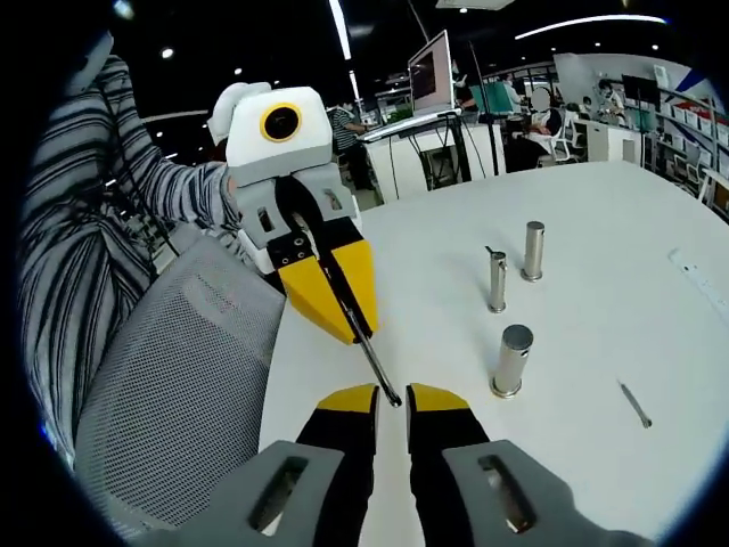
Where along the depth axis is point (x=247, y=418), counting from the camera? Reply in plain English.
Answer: From the viewpoint of this photo, point (x=247, y=418) is 204 millimeters away.
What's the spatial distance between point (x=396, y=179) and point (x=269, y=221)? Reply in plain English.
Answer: Point (x=396, y=179) and point (x=269, y=221) sit about 2060 millimeters from each other.
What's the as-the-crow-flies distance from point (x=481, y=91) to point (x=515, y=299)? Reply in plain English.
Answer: Point (x=515, y=299) lies at a distance from point (x=481, y=91) of about 1782 millimeters.
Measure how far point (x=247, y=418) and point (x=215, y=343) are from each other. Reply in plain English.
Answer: The real-world distance between point (x=247, y=418) and point (x=215, y=343) is approximately 95 millimeters.
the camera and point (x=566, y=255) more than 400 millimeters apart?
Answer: nope
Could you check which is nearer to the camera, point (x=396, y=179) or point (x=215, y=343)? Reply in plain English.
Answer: For point (x=396, y=179) versus point (x=215, y=343), closer to the camera is point (x=215, y=343).
